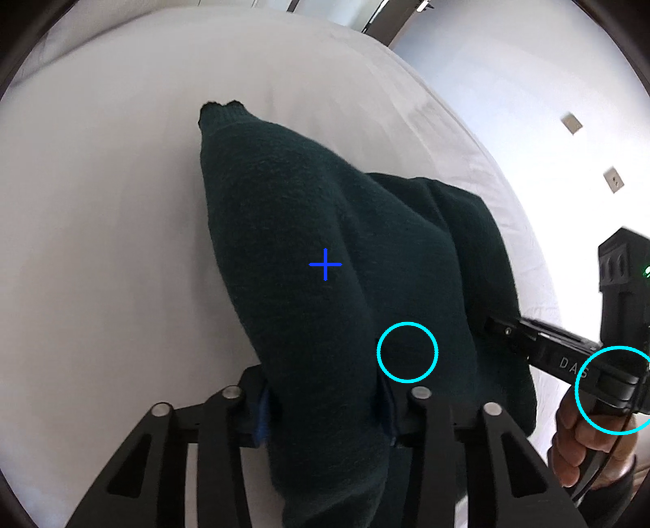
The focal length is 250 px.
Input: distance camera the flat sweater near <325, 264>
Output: About 89 millimetres.
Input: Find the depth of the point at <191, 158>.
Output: Its depth is about 163 millimetres.
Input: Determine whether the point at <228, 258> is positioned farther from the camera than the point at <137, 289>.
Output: no
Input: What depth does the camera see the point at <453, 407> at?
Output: About 67 millimetres from the camera.
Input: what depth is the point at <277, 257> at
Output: It's roughly 85 millimetres from the lens.
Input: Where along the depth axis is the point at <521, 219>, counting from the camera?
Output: Roughly 381 millimetres.
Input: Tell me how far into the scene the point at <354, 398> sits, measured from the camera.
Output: 84 millimetres.
